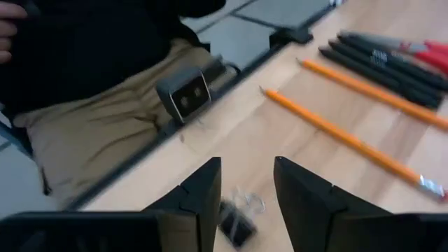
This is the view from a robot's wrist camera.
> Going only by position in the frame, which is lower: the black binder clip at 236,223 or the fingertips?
the black binder clip at 236,223
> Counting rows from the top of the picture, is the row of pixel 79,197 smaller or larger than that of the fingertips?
larger
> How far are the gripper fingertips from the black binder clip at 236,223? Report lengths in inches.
3.0 in
